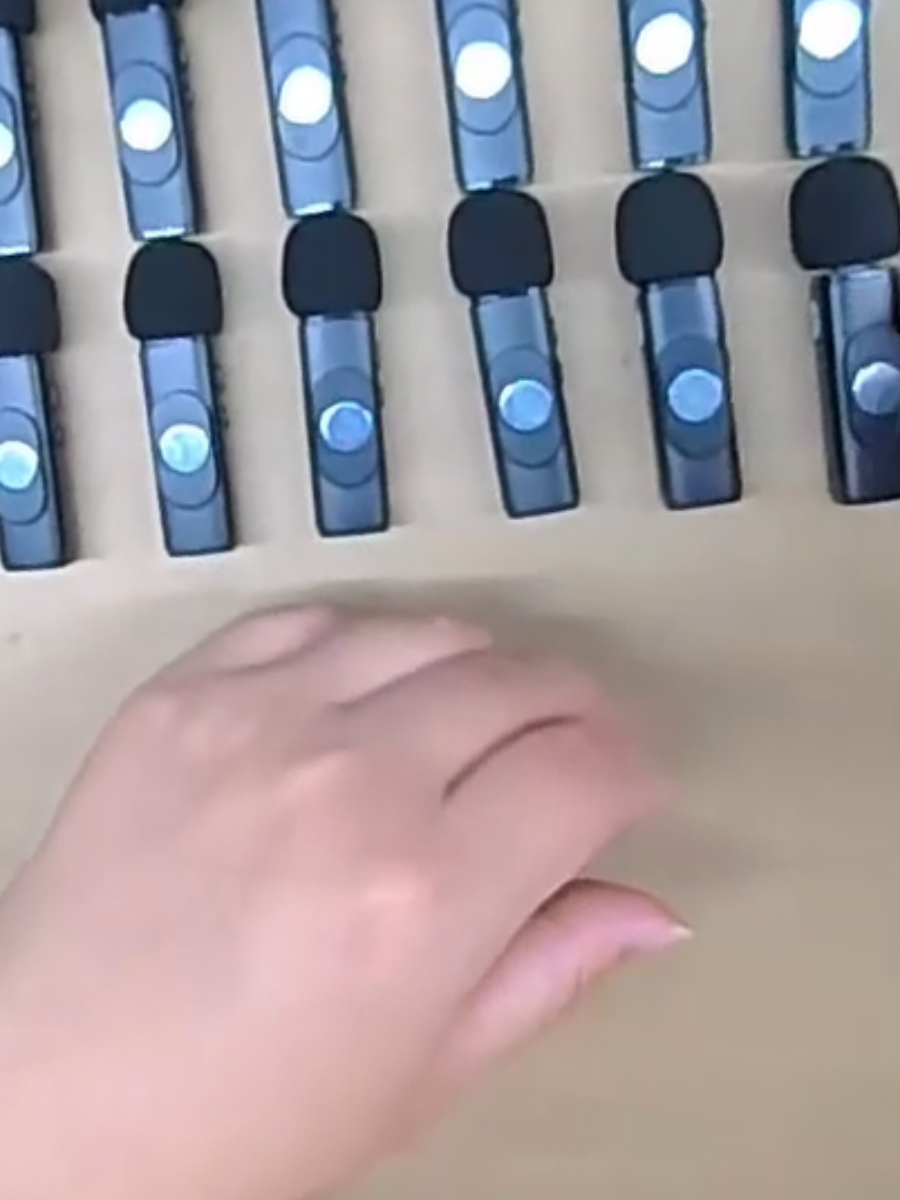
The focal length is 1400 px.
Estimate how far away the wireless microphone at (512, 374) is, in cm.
28.3
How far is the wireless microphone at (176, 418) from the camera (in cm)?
29.3
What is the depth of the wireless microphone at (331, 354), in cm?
28.8
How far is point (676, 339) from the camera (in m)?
0.27
